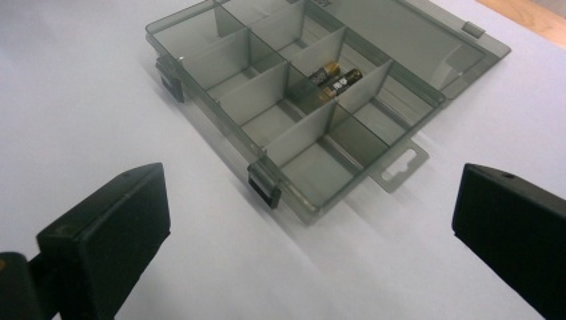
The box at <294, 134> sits 7.4 in from the camera.
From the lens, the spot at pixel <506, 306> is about 7.0 in away.
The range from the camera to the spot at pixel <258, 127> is 9.1 in.
